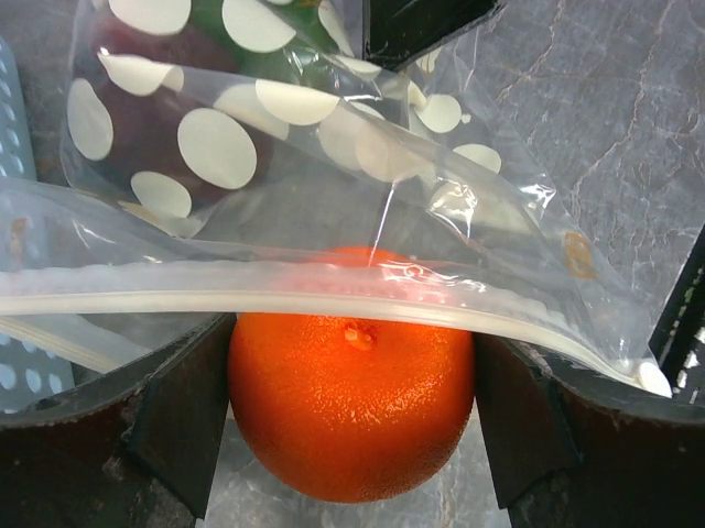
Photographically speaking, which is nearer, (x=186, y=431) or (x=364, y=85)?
(x=186, y=431)

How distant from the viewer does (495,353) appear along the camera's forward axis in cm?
11.8

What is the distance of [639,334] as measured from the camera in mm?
223

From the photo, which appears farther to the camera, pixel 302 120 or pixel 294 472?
pixel 302 120

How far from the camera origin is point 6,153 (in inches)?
7.29

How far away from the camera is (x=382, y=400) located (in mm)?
104

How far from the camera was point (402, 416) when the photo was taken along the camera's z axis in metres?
0.104

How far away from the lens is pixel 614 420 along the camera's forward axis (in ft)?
0.210

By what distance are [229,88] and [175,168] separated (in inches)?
1.38

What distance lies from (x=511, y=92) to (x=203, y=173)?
203mm

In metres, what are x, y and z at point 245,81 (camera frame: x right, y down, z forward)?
(-0.039, -0.062, 0.146)

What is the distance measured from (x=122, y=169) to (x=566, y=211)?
0.222 metres

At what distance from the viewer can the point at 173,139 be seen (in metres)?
0.151

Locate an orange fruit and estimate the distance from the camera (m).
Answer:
[353,440], 0.102 m

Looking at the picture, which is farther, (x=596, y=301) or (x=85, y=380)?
(x=596, y=301)

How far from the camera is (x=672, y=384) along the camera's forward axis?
0.216m

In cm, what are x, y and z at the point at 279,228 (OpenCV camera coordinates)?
(-3.0, -1.3, 16.0)

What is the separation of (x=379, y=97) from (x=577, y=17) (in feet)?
0.685
